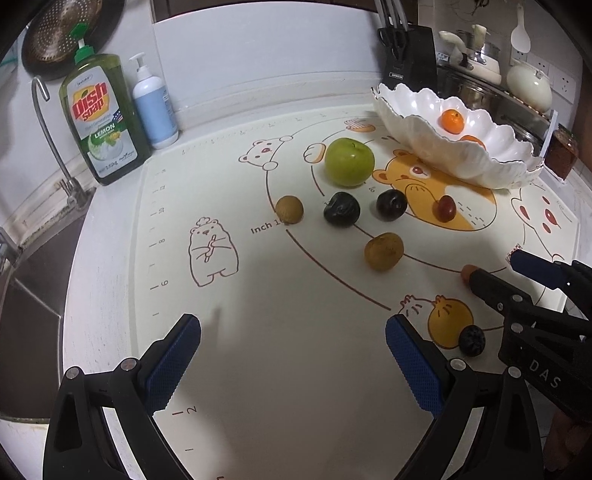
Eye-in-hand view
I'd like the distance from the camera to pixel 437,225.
187 millimeters

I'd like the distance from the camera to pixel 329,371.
118 millimeters

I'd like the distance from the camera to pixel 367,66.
468 millimeters

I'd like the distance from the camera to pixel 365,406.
101 millimeters

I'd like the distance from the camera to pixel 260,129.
342 millimeters

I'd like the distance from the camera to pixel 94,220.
231 millimeters

